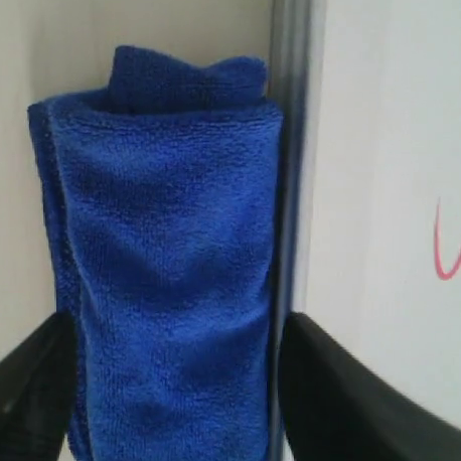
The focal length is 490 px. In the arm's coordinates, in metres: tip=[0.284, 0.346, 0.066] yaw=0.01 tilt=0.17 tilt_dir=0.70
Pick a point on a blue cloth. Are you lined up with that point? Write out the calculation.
Blue cloth: at (157, 161)
Where the gripper would land: (167, 297)
Offset right in the image: about -0.004 m
Offset up in the image: about 0.041 m
Image right, in the arm's axes = (cos(yaw), sin(yaw)) = (cos(0.01), sin(0.01)) = (1.000, 0.010)
Image up, in the arm's axes = (-sin(yaw), cos(yaw)) = (-0.010, 1.000)
Move = offset right * image right + offset up * image up = -0.004 * (1.000, 0.010) + 0.041 * (-0.010, 1.000) = (-0.004, 0.041) m
New position = tip + move = (0.284, 0.346) + (-0.004, 0.041) = (0.280, 0.387) m
Distance to move = sqrt((-0.004)^2 + 0.041^2) = 0.041 m
Lined up (within 0.02 m)? 0.041 >= 0.02, so no
